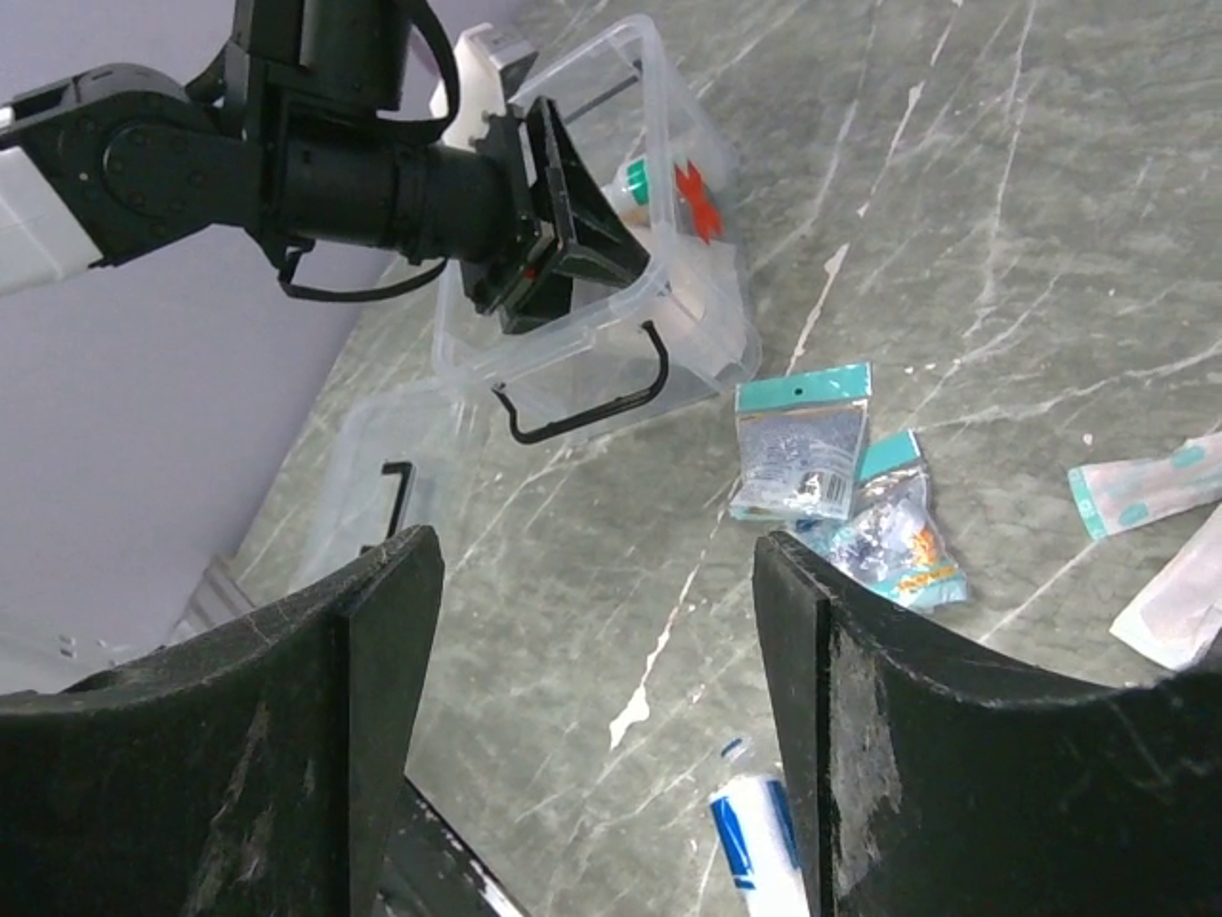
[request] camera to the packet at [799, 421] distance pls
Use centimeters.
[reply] Close to 41.3 centimeters.
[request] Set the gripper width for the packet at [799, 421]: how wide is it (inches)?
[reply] I'd estimate 2.6 inches.
